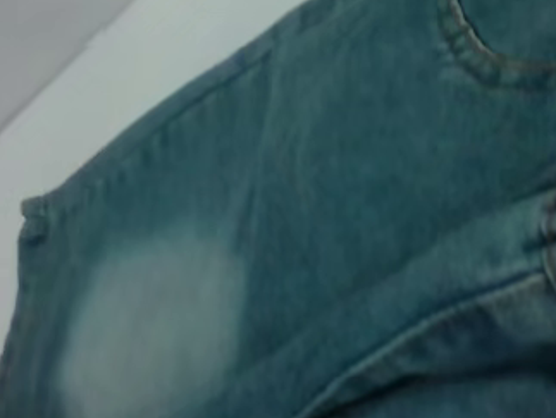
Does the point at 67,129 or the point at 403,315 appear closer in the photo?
the point at 403,315

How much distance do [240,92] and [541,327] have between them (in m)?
0.233

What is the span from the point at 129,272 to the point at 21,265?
0.452 ft

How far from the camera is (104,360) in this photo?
0.488 m

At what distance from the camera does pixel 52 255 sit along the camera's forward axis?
1.898 ft

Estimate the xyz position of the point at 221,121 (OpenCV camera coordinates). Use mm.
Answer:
(-25, -39, 457)

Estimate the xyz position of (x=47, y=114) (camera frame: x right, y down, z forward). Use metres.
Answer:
(-0.148, -0.061, 0.678)

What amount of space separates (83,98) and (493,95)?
0.375m

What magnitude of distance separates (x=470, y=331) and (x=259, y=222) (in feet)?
0.517

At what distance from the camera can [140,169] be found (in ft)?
1.679

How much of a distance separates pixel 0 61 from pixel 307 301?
37.7 cm

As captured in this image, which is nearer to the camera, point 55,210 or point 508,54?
point 508,54

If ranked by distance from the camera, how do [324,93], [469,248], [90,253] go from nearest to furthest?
[469,248], [324,93], [90,253]

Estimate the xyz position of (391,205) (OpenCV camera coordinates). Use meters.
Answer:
(0.036, -0.001, 0.331)

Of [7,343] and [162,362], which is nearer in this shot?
[162,362]

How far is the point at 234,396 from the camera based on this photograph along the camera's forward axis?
33.0 centimetres

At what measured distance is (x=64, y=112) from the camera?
2.133 ft

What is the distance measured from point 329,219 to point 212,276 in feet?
0.275

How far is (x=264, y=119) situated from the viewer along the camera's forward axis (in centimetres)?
41.9

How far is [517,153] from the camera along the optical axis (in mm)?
288

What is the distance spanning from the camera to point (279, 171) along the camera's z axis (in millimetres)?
393

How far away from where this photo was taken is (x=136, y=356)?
46.0cm

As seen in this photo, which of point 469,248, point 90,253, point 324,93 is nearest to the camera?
point 469,248
